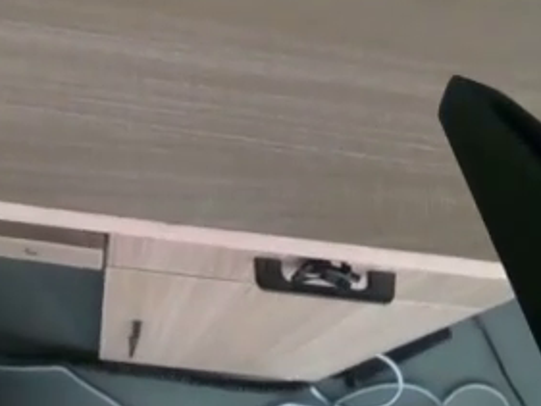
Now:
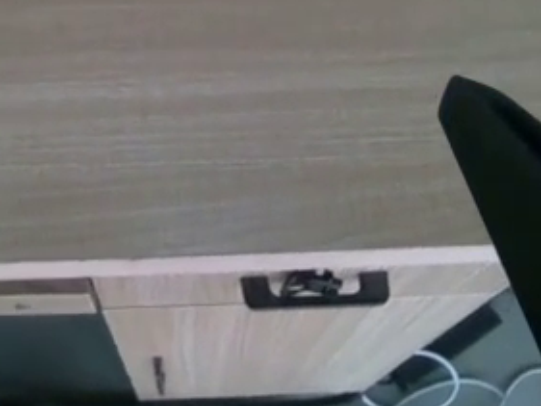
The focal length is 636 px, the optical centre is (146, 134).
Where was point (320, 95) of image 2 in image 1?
[366, 93]
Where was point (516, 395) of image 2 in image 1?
[453, 405]
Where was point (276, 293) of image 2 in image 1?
[287, 277]
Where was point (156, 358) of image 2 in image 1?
[136, 322]
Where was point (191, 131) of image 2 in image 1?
[237, 107]
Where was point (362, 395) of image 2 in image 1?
[311, 385]
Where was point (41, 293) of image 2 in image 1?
[53, 242]
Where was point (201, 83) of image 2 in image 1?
[251, 61]
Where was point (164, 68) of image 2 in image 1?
[217, 39]
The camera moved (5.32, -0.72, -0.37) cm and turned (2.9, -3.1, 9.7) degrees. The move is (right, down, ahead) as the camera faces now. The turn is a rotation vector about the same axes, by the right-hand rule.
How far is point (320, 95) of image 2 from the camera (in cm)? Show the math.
Same point in image 1: (366, 93)
Lens distortion: small
With the camera's turn undone = (366, 93) rotated by (-2.9, 3.1, -9.7) degrees = (397, 85)
Shift in x = 397 - 320 = 77 px
Pixels from centre = 397 - 146 = 251 px
Depth = (focal length · move right - pixels from centre · move ahead) / shift = (636 · 5.32 - 251 · (-0.37)) / 77 = (3383.52 - (-92.87)) / 77 = 3476.39 / 77 = 45.1 cm
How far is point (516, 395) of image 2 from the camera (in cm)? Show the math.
Same point in image 1: (453, 405)
Lens distortion: small
With the camera's turn undone = (453, 405) rotated by (-2.9, 3.1, -9.7) degrees = (551, 391)
Shift in x = 551 - 516 = 35 px
Pixels from centre = 551 - 146 = 405 px
Depth = (focal length · move right - pixels from centre · move ahead) / shift = (636 · 5.32 - 405 · (-0.37)) / 35 = (3383.52 - (-149.85)) / 35 = 3533.37 / 35 = 101.0 cm
